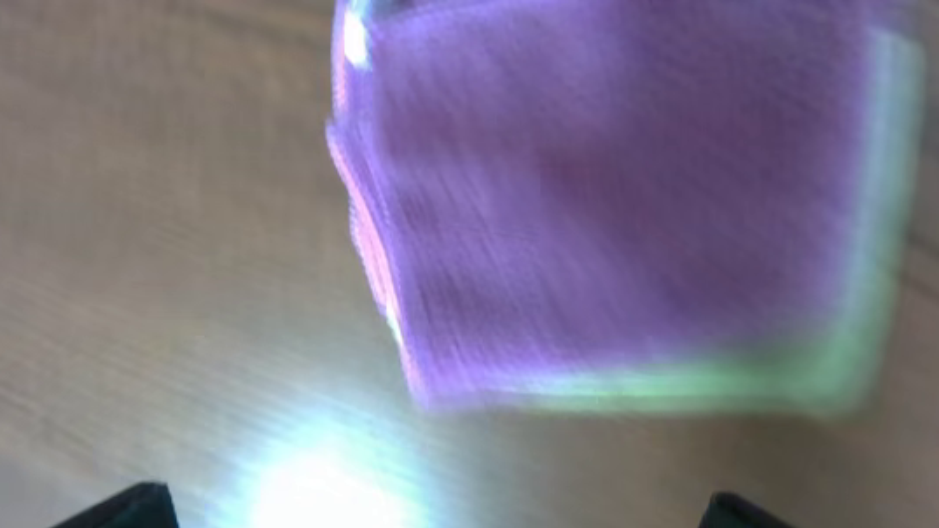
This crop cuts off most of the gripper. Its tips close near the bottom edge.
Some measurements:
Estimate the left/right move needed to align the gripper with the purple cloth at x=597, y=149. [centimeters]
right by 6.1

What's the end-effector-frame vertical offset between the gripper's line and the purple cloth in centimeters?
up by 3.5

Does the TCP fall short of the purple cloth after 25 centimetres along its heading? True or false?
false

